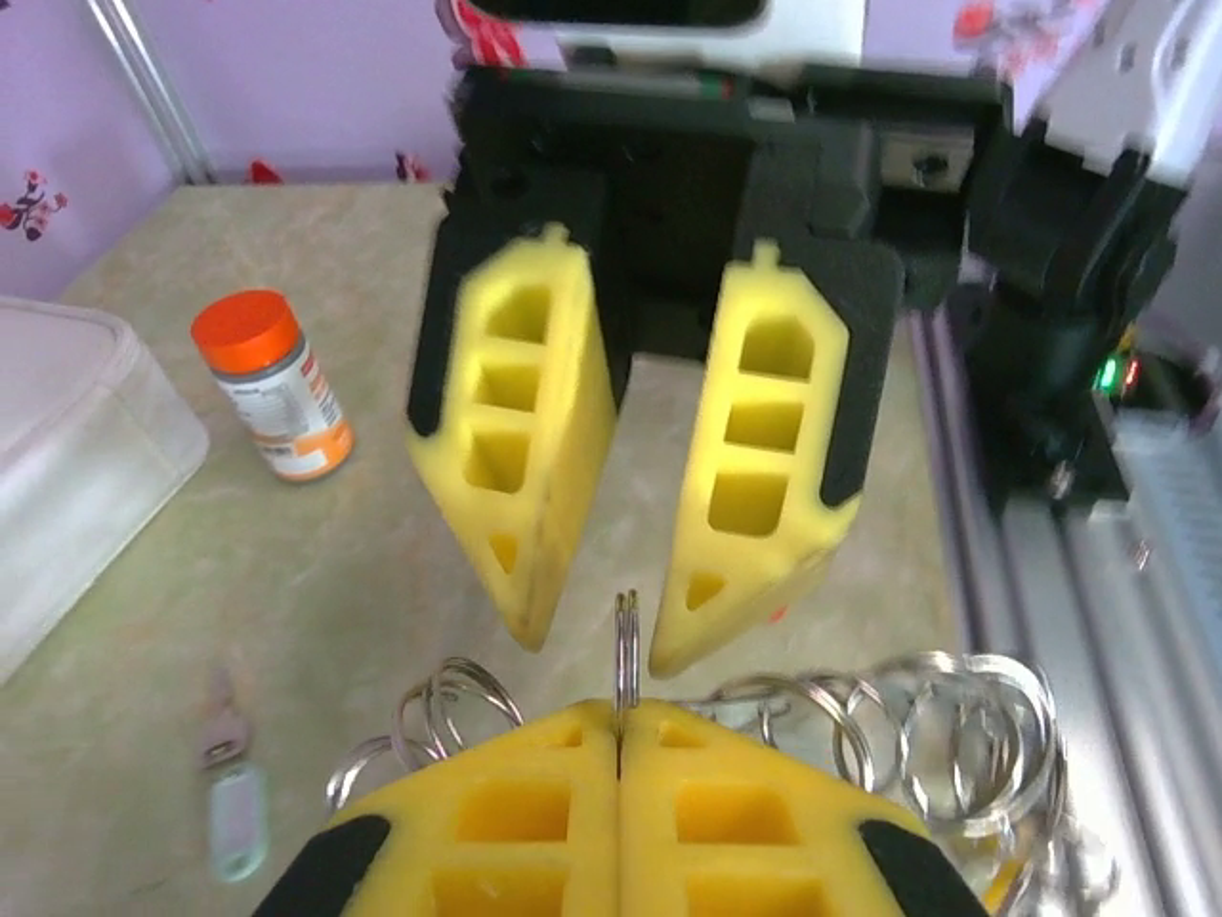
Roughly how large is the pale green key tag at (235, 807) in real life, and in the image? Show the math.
Physical size ≈ 4.8 cm
Edges: (233, 767), (240, 879)
Size in pixels = sqrt((240 - 233)^2 + (879 - 767)^2) = 112 px
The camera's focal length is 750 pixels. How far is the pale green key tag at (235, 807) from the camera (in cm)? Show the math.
Distance from the camera = focal length * physical size / size in pixels = 750 * 4.8 / 112 = 32.1 cm
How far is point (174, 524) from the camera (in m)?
0.449
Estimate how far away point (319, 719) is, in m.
0.353
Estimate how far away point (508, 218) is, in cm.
12.3
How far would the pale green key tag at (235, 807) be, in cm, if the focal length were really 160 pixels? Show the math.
Distance from the camera = focal length * physical size / size in pixels = 160 * 4.8 / 112 = 6.9 cm
